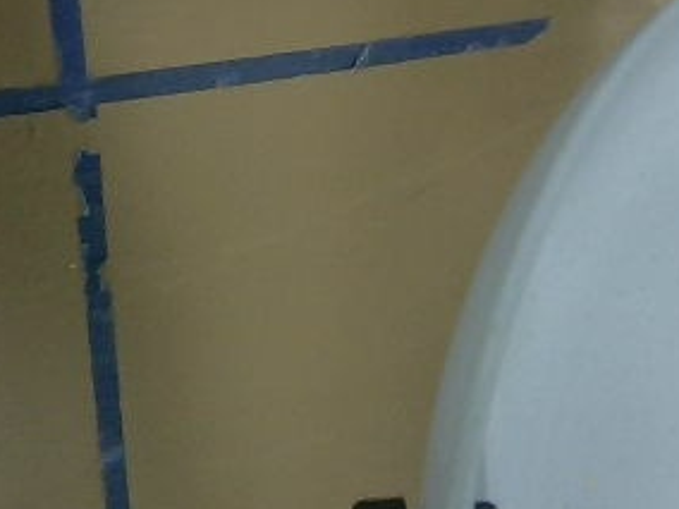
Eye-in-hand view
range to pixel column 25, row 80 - 36.6 centimetres
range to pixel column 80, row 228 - 39.9 centimetres
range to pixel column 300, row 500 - 50.0 centimetres
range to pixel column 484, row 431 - 15.7 centimetres
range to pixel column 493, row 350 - 16.2 centimetres
